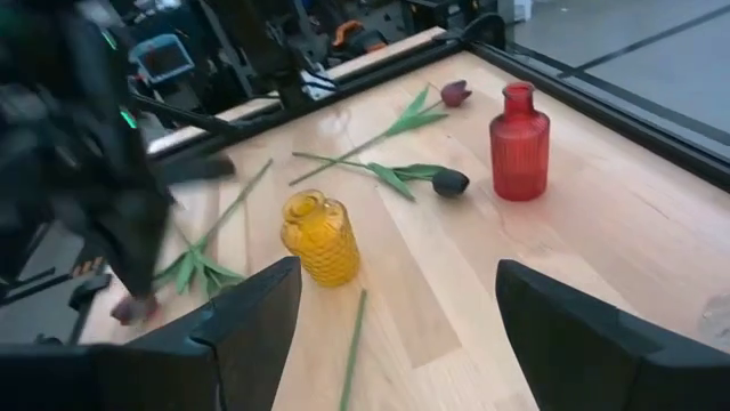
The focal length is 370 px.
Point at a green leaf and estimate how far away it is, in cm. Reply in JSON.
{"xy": [381, 170], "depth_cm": 52.2}
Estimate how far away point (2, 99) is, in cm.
22.1
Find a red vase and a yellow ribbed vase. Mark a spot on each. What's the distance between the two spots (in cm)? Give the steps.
Red vase: pixel (520, 126), depth ≈ 36.7 cm
Yellow ribbed vase: pixel (317, 238), depth ≈ 35.5 cm
Offset across the image ≈ 22.9 cm
Depth offset = 36.7 − 35.5 = 1.2 cm
Distance = √(offset across the image² + depth offset²) = √(22.9² + 1.2²) = 22.9 cm
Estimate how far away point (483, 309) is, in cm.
34.0
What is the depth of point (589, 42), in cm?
233.4
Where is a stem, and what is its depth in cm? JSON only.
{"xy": [363, 292], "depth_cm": 39.2}
